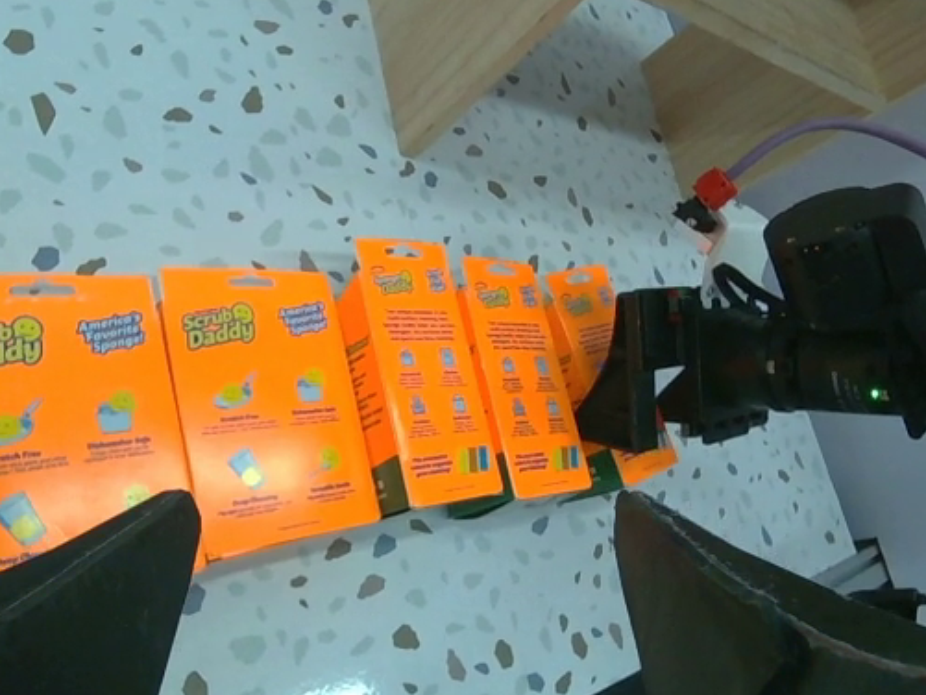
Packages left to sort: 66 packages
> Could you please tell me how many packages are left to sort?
There are 66 packages left to sort.
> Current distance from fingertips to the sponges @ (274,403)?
approximately 251mm
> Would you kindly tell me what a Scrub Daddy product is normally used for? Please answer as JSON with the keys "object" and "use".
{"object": "Scrub Daddy sponge", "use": "scrubbing and cleaning dishes and household surfaces"}
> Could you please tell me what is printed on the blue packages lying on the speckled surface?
The packages are actually orange rather than blue, and they have "Scrub Daddy" printed on them.
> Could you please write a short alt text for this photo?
A row of bright orange Scrub Daddy packages lies on a speckled surface, with a black robotic gripper reaching in from the right.
